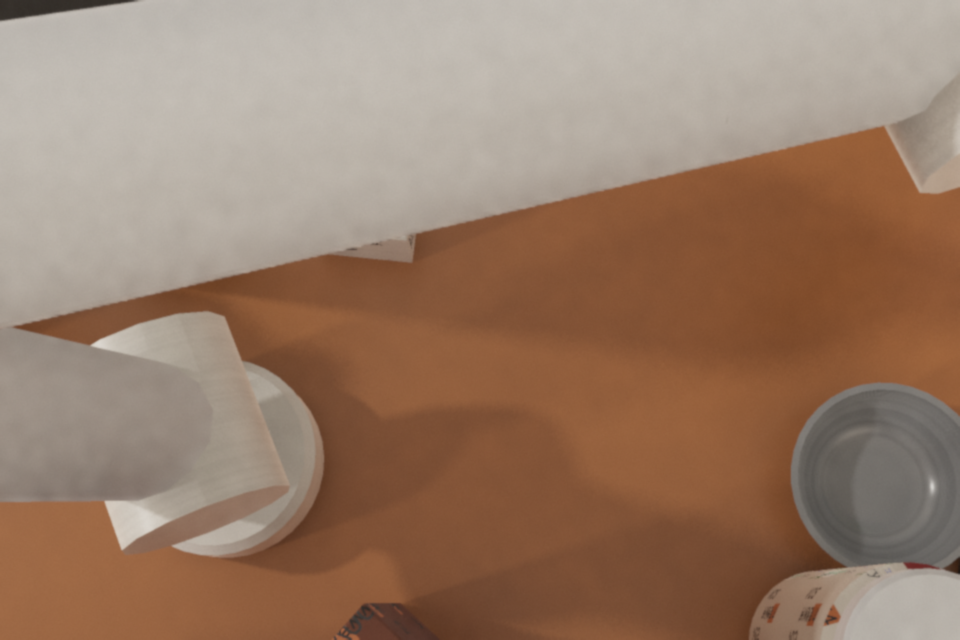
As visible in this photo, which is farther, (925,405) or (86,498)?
(925,405)

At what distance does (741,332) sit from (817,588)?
0.477 feet

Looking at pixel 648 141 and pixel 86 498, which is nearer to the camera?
pixel 648 141

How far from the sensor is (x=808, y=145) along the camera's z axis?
589 millimetres

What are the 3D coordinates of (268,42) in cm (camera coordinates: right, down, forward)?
(-3.4, -4.5, 20.0)

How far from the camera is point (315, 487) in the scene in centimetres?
54.0

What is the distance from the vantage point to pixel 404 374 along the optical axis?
1.859 ft

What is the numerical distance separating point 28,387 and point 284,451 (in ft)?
0.69

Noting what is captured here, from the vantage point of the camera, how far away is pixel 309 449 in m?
0.53

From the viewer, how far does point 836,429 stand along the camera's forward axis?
549 mm

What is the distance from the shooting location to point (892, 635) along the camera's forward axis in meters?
0.40

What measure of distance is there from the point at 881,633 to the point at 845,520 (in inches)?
5.95

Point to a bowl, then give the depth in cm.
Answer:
(881, 477), 54.9 cm

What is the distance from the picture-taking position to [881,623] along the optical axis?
0.40 m

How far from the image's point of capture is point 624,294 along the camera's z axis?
574 millimetres

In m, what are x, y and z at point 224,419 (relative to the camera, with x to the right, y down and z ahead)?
(-0.091, 0.035, 0.437)
